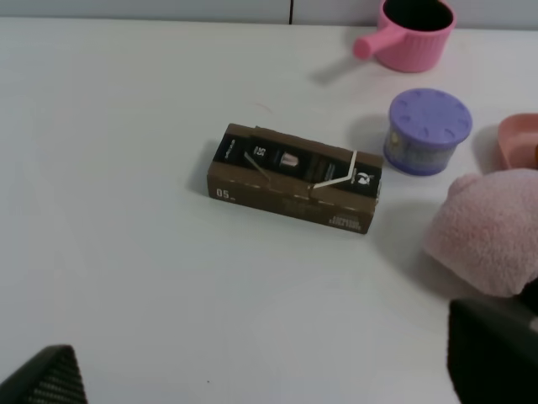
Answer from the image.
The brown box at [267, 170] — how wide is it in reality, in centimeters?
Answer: To fit around the brown box at [267, 170], the fingers should spread 7 centimeters.
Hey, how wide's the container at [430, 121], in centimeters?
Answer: In reality, the container at [430, 121] is 7 centimeters wide.
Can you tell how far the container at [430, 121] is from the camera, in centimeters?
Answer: Seen from the camera, the container at [430, 121] lies at a depth of 48 centimeters.
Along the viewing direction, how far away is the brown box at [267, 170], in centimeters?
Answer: The brown box at [267, 170] lies at roughly 46 centimeters from the camera.
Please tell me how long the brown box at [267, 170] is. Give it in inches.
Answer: Along its longest axis, the brown box at [267, 170] measures 6 inches.
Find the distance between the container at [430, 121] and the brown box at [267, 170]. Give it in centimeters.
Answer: The Euclidean distance from the container at [430, 121] to the brown box at [267, 170] measures 16 centimeters.
